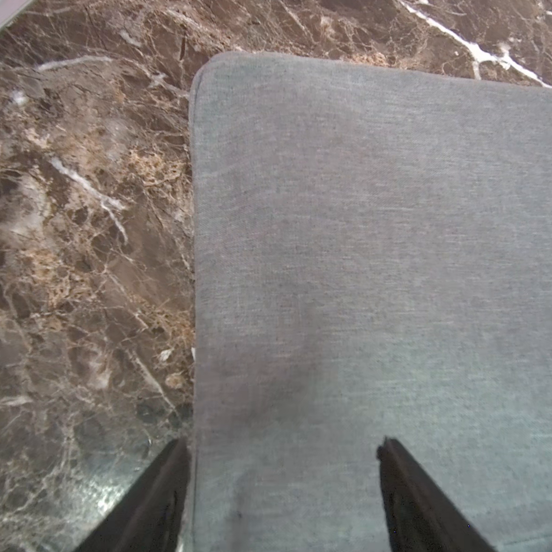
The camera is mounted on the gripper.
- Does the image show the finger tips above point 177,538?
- Yes.
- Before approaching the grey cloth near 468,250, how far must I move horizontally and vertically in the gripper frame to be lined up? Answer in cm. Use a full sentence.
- To line the gripper up with the grey cloth near 468,250 in its own frame, it should move 10.2 centimetres right and 2.3 centimetres up.
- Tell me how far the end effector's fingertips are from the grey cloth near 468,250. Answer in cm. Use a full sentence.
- Measured at the fingertips, my distance to the grey cloth near 468,250 is 14.3 centimetres.
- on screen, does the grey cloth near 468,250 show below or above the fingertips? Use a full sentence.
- In the picture, the grey cloth near 468,250 is above the fingertips.
